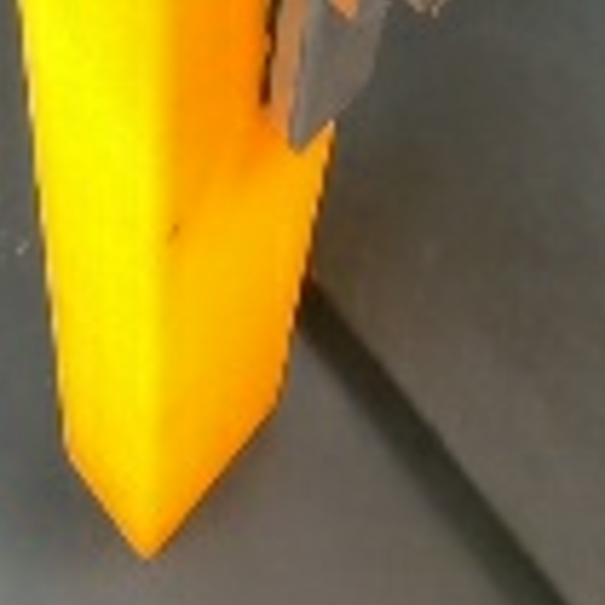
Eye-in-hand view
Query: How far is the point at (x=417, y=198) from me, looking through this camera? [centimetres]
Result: 23.5 cm.
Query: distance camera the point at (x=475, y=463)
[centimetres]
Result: 23.1 cm.
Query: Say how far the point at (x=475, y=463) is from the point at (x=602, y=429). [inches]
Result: 1.2 in.
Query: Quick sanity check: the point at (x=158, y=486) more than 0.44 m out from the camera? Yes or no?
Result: No.
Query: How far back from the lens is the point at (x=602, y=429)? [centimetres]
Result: 22.0 cm.
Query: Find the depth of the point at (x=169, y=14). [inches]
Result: 4.5 in.
